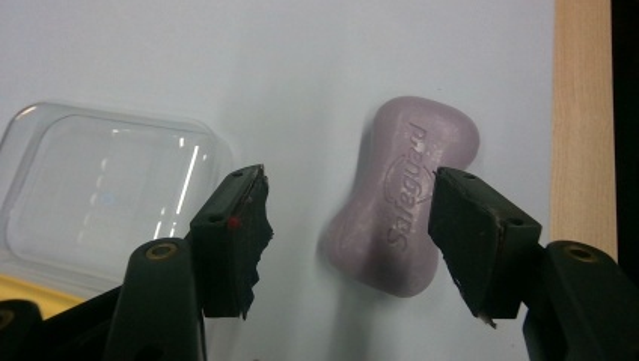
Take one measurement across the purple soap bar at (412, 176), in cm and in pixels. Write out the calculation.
True size ≈ 9.0 cm
Opposite edges: (366, 284), (444, 104)
Size in pixels = √((444 - 366)² + (284 - 104)²) = 196 px
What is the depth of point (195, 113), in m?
0.201
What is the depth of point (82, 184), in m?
0.198
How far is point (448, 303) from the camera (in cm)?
15.8
